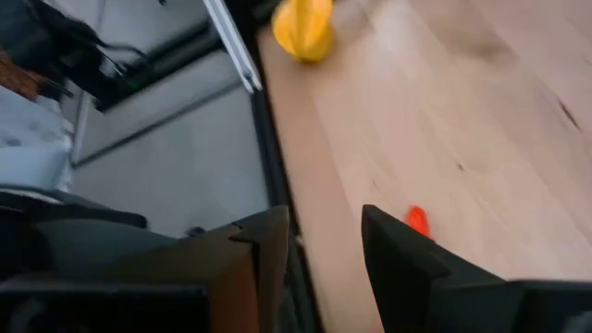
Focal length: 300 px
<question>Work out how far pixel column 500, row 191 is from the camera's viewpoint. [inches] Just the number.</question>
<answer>9.0</answer>
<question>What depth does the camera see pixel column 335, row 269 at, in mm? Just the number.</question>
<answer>255</answer>
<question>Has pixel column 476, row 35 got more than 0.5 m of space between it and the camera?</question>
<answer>no</answer>
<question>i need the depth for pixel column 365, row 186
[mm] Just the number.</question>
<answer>275</answer>
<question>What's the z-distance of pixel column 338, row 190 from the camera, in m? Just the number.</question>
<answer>0.285</answer>
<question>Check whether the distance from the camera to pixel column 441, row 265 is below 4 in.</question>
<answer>yes</answer>
